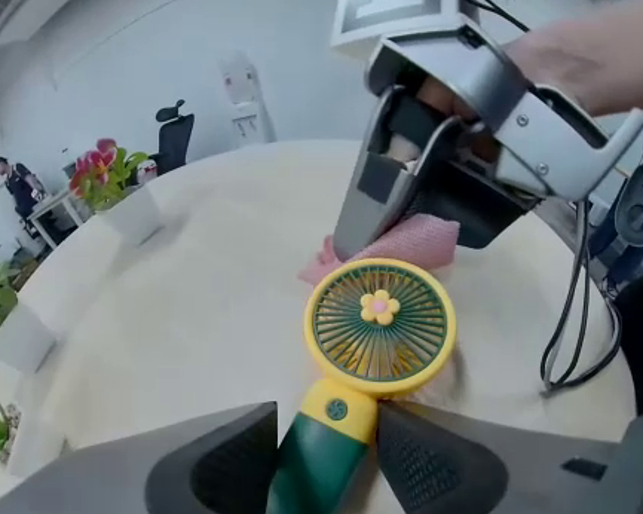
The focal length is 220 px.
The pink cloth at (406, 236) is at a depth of 12.8 centimetres.
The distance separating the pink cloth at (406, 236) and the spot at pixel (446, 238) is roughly 2.4 centimetres.
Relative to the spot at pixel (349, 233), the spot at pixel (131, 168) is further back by 12.1 centimetres.
